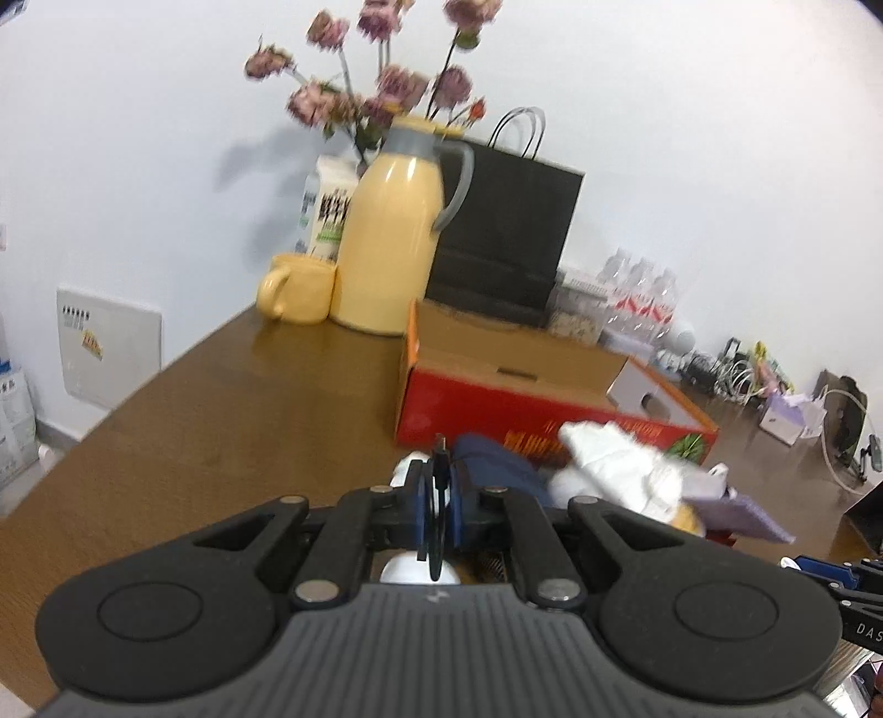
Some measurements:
The estimated distance from the cardboard box at (x=504, y=400) to the yellow thermos jug at (x=397, y=217) is 317 mm.
Along the camera's viewing axis, the cardboard box at (x=504, y=400) is 324 mm out.
The estimated width of the yellow thermos jug is 135 mm.
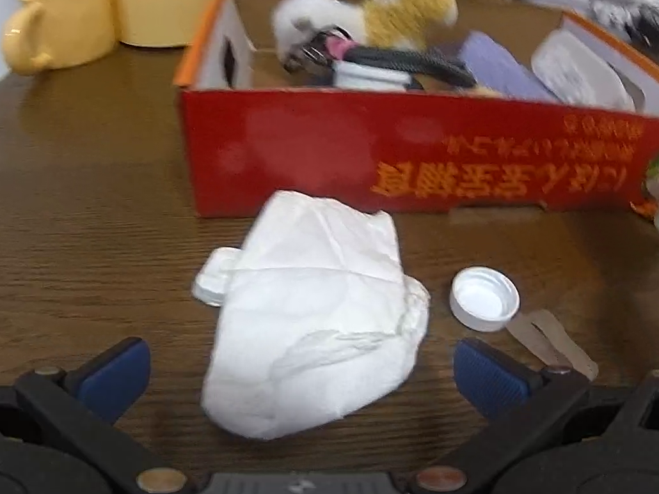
The estimated distance from the white tissue at (x=322, y=328) to the white bottle cap at (x=485, y=297) is 75 mm.
Along the camera's viewing axis, the yellow mug is 376 mm out.
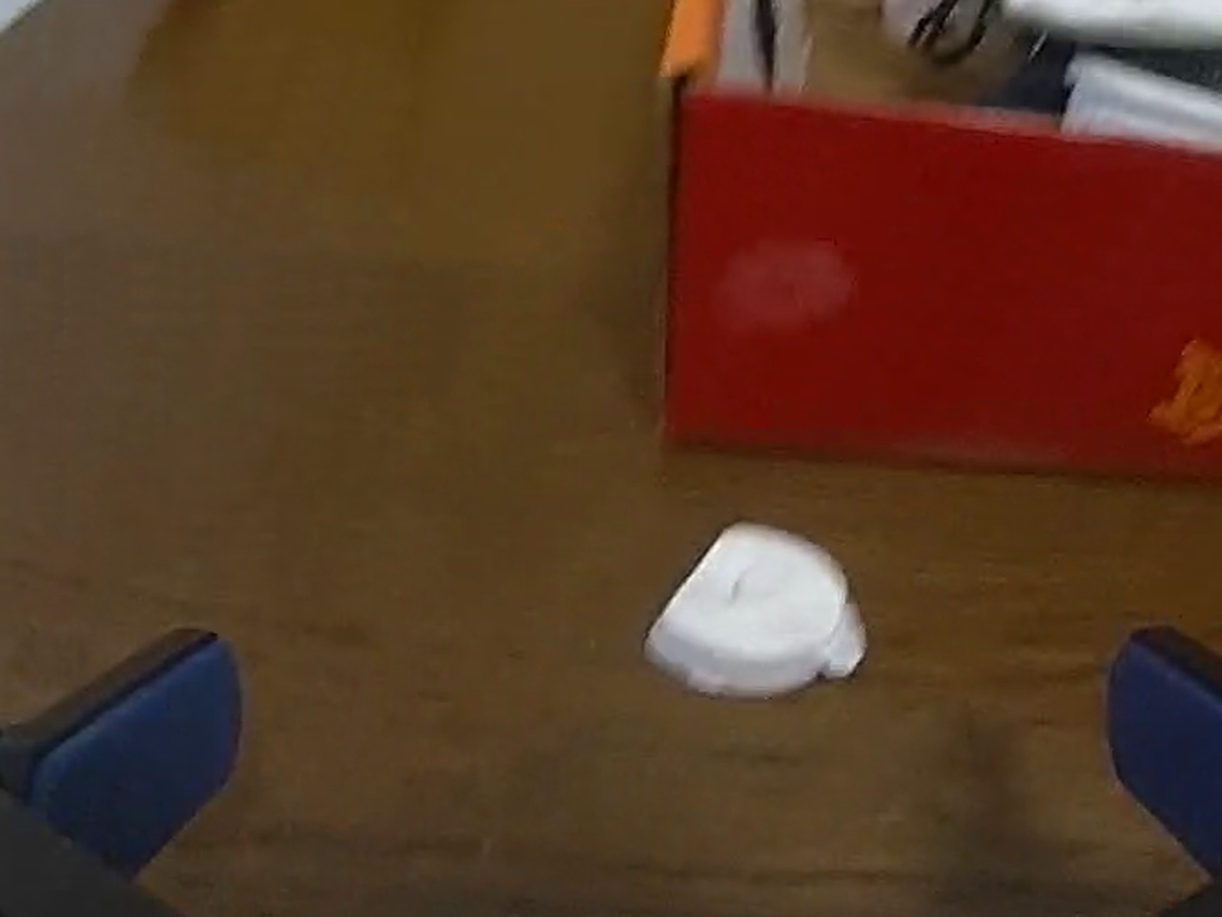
The estimated distance from the cardboard box at (x=891, y=266) to the white bottle cap at (x=760, y=621) is 60 mm.
Along the camera's viewing axis, the white bottle cap at (x=760, y=621) is 197 mm out.
